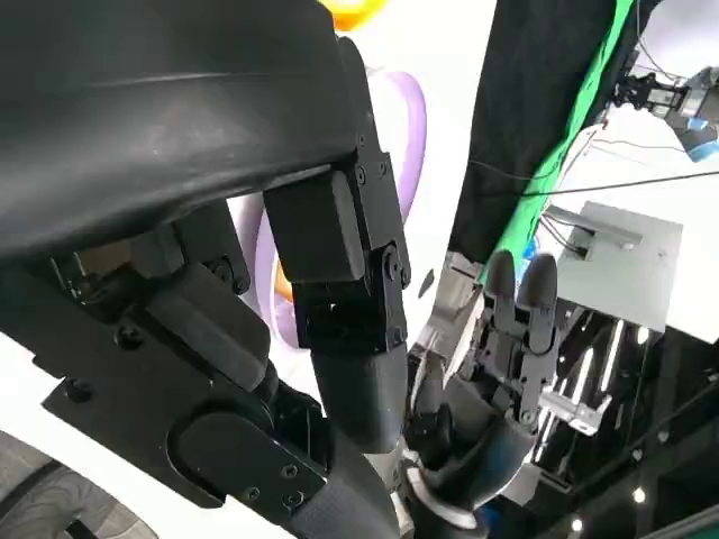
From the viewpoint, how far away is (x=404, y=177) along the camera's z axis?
39.0 cm

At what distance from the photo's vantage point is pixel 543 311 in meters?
0.271

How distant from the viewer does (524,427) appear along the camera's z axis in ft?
0.896

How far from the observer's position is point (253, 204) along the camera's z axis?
0.227 meters

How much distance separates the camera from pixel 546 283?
269mm

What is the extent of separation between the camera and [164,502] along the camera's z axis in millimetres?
293

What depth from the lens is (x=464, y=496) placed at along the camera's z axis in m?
0.292

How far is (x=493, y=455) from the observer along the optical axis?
0.280 meters

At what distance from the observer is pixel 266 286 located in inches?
8.94
